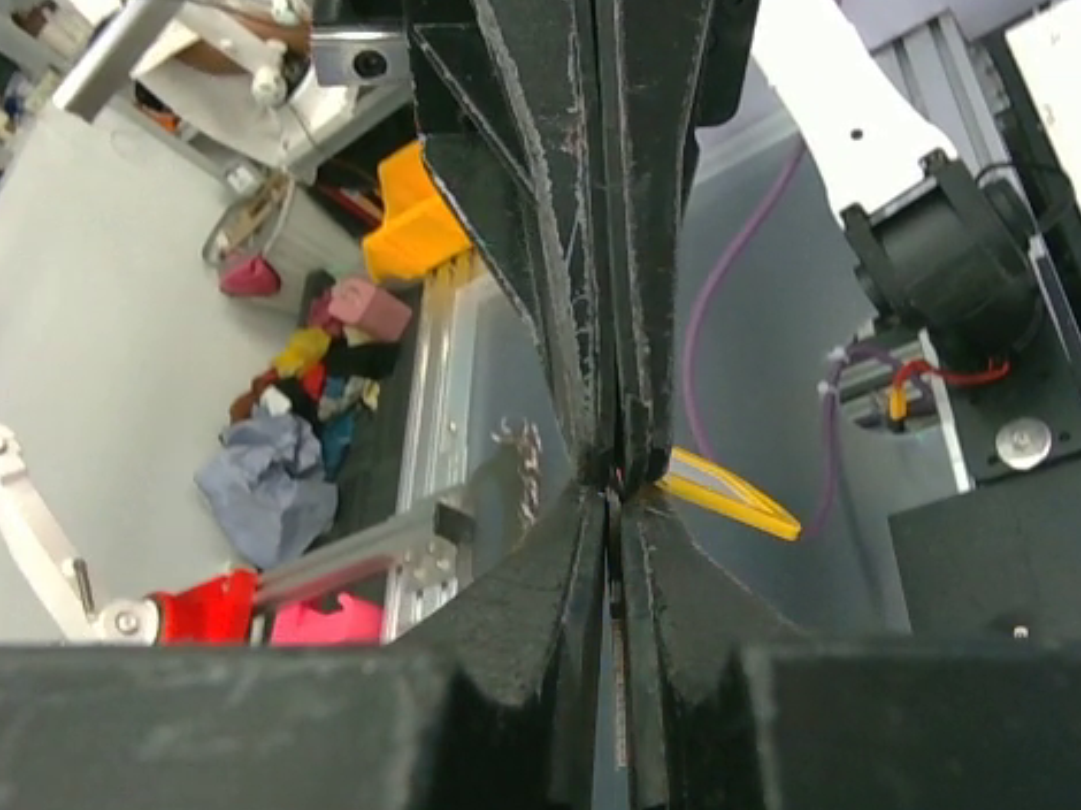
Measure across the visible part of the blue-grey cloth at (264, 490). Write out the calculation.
Actual size ≈ 30.2 cm
Endpoints: (219, 521), (321, 453)
Apparent size = sqrt((321 - 219)^2 + (521 - 453)^2) = 123 px
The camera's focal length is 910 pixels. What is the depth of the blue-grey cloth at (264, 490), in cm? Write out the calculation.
Distance from the camera = focal length * actual size / apparent size = 910 * 30.2 / 123 = 223.4 cm
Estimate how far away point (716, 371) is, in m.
0.681
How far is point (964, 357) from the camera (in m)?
0.528
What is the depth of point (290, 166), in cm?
137.1
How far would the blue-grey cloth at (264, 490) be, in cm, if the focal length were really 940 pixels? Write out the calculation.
Distance from the camera = focal length * actual size / apparent size = 940 * 30.2 / 123 = 230.8 cm
